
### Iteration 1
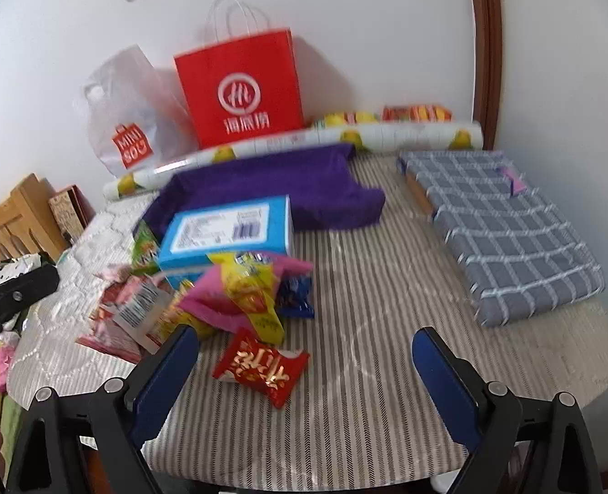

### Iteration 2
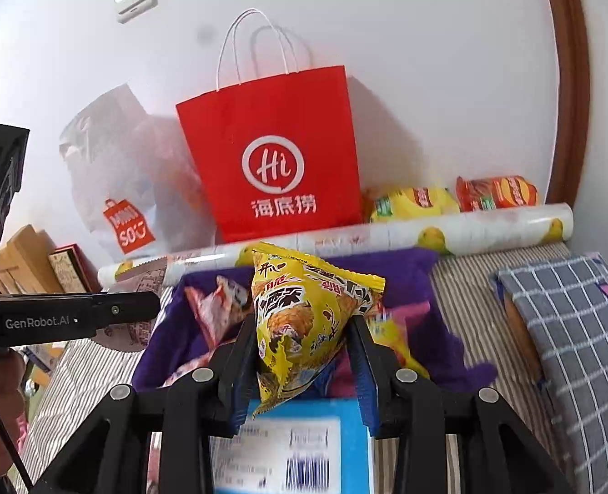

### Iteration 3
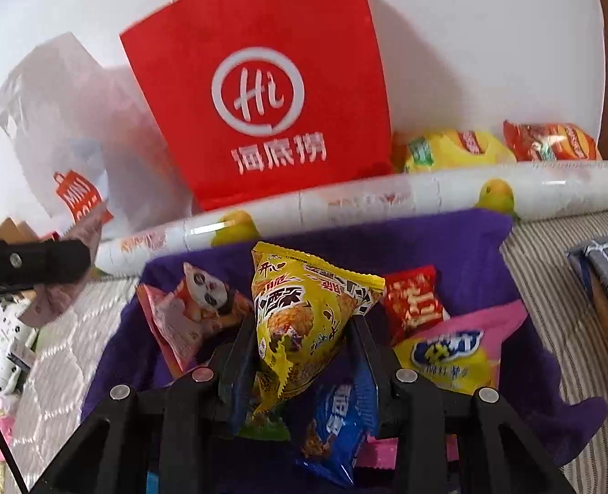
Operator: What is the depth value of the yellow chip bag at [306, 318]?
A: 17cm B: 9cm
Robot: B
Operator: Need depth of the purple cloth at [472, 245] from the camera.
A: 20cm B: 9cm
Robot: A
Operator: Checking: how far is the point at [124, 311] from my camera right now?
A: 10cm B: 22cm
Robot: B
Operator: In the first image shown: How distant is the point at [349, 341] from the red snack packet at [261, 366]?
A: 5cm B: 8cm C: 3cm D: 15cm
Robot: B
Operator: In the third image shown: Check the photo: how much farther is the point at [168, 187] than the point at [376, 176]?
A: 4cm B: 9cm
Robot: A
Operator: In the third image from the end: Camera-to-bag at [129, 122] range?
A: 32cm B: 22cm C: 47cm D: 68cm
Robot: C
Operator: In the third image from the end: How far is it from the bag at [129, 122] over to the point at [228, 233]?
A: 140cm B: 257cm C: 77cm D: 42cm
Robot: D
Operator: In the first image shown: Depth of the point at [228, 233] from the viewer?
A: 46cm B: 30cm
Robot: B
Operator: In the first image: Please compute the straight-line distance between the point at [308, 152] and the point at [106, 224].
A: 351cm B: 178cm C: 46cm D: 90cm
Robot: C
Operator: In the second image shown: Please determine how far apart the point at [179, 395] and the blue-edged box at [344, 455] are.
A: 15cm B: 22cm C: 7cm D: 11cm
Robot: A
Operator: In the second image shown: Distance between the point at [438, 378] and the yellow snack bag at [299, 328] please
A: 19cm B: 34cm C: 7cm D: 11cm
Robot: A
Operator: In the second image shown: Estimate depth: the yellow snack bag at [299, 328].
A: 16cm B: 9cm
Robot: B
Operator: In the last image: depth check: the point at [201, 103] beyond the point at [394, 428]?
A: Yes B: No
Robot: A
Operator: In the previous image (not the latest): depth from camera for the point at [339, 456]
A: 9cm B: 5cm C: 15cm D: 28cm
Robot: C
